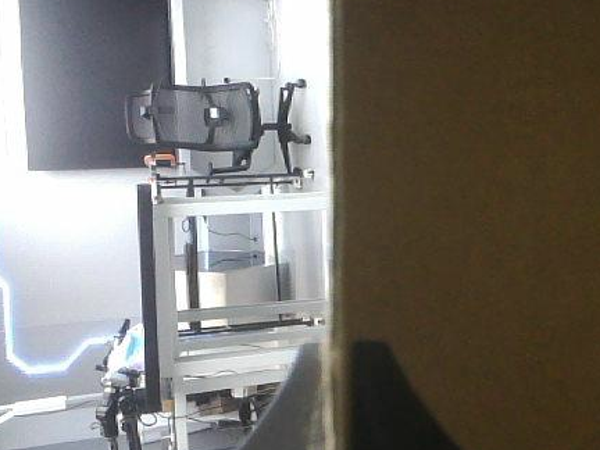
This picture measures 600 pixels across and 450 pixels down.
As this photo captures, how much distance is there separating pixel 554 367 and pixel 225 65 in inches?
151.58

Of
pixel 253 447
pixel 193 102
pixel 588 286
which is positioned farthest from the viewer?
pixel 193 102

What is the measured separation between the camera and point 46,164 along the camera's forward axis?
3.67 metres

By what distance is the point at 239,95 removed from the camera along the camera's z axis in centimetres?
354.8

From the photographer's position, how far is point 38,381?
150.61 inches

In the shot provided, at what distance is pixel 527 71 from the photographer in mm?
140

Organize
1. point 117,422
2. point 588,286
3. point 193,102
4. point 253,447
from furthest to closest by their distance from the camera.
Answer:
point 193,102 → point 117,422 → point 588,286 → point 253,447

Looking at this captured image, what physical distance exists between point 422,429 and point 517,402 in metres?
0.06

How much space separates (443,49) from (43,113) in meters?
3.78

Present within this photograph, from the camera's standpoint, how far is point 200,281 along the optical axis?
370.2cm

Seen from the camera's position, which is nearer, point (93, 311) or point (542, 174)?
point (542, 174)

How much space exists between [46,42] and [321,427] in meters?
3.85

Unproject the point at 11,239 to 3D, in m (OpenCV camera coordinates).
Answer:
(-1.498, 0.074, 3.721)

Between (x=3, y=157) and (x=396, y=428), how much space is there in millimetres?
3927

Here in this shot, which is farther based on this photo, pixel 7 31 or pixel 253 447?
pixel 7 31

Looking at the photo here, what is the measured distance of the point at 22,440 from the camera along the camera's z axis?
149.98 inches

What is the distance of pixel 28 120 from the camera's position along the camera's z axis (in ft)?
11.91

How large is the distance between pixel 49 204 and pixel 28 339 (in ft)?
2.39

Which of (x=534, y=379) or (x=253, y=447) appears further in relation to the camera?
(x=534, y=379)

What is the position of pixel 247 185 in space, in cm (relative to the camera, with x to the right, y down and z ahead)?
(-28.6, -21.9, 380.1)

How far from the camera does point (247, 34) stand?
385.0 cm

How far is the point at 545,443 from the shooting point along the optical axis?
0.460ft

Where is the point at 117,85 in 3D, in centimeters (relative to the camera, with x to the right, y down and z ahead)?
(-95.1, -73.3, 365.9)
